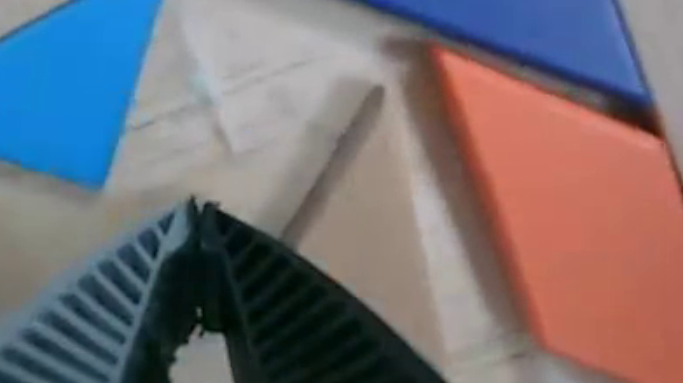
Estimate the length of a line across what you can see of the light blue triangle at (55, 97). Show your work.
Real span ≈ 2.5 cm
Endpoints: (19, 28), (101, 185)
Span in pixels = √((101 - 19)² + (185 - 28)²) = 177 px
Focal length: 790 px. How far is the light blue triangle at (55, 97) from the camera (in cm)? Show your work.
Distance = focal length · real span / span in pixels = 790 · 2.5 / 177 = 11.2 cm
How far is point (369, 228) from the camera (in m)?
0.122
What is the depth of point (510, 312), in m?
0.124
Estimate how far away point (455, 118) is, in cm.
11.3
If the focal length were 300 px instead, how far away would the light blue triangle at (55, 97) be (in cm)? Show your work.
Distance = focal length · real span / span in pixels = 300 · 2.5 / 177 = 4.2 cm
